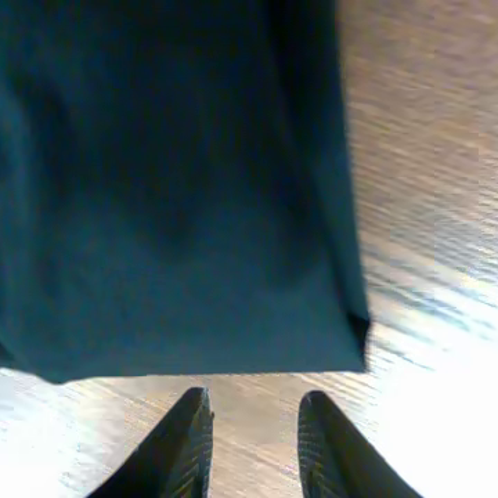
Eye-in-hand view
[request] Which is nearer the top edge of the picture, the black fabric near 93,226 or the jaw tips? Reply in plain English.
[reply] The black fabric near 93,226 is closer to the top edge than the jaw tips.
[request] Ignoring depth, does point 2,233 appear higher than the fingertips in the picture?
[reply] Yes.
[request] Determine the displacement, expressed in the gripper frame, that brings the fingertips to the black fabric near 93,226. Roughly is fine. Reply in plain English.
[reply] Along the gripper's own axes, the black fabric near 93,226 is offset from the fingertips by 5 cm to the left, 2 cm up and 6 cm forward.
